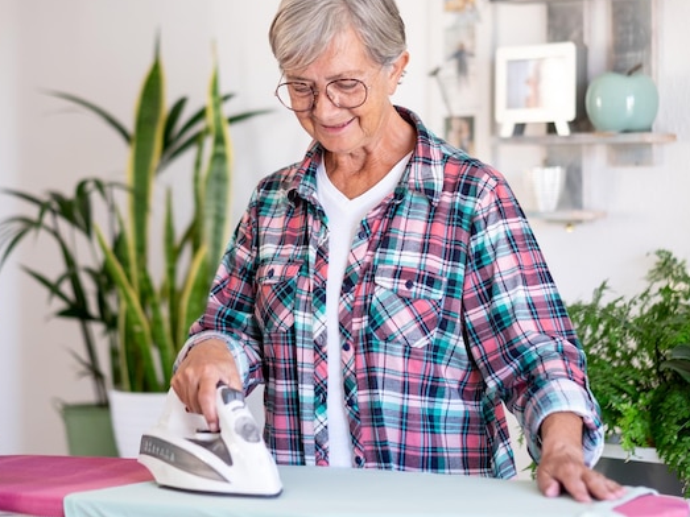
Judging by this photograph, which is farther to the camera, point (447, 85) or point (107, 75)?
point (107, 75)

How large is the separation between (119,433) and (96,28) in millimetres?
1486

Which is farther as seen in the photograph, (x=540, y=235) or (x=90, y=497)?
(x=540, y=235)

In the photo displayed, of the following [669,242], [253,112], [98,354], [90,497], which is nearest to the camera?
[90,497]

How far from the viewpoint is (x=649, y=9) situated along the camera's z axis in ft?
10.3

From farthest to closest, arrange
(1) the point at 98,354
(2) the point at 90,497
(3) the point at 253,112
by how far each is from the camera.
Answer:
(1) the point at 98,354 → (3) the point at 253,112 → (2) the point at 90,497

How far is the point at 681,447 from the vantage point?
2.49 meters

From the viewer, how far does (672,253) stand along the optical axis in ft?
10.2

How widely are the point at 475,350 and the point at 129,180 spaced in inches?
90.1

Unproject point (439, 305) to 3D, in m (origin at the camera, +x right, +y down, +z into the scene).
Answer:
(0.14, 0.07, 1.81)

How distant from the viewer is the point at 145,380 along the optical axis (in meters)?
3.82

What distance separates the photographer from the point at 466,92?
3470mm

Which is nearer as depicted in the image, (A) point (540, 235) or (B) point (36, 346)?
(A) point (540, 235)

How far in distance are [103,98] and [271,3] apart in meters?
0.78

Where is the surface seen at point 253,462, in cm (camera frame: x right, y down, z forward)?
(-12, 26, 161)

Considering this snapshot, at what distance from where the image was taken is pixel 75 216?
3929 mm

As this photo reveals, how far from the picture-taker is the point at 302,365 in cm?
188

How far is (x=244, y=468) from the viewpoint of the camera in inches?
63.5

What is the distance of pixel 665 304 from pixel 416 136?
118cm

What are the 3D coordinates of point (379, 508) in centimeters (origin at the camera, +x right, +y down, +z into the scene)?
(4, 30, 151)

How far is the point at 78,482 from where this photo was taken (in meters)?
1.79

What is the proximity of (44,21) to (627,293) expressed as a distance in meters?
2.40

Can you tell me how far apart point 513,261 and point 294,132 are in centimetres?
215
